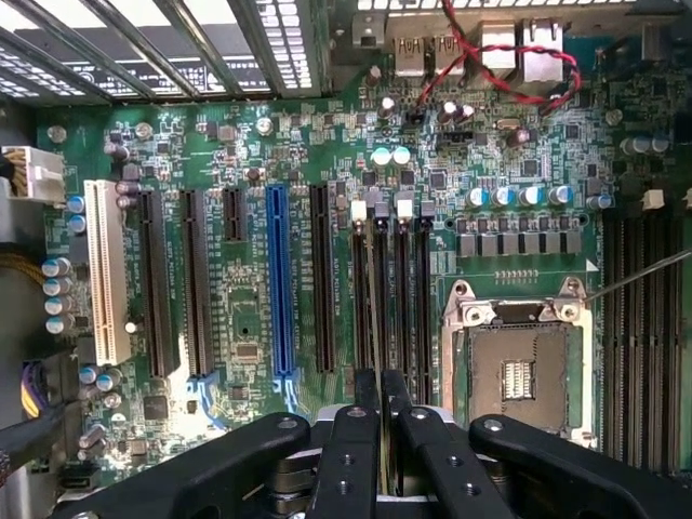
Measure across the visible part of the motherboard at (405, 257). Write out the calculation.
Actual span ≈ 26.9 cm
Edge pixels: (67, 274), (607, 247)
Span in the image = √((607 − 67)² + (274 − 247)²) = 541 px
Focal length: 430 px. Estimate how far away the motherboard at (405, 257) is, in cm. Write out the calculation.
Depth = focal length × actual span / span in the image = 430 × 26.9 / 541 = 21.4 cm
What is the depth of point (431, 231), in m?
0.210
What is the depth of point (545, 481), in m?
0.090
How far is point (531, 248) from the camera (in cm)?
20.4
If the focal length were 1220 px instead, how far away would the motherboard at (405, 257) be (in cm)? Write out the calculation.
Depth = focal length × actual span / span in the image = 1220 × 26.9 / 541 = 60.7 cm
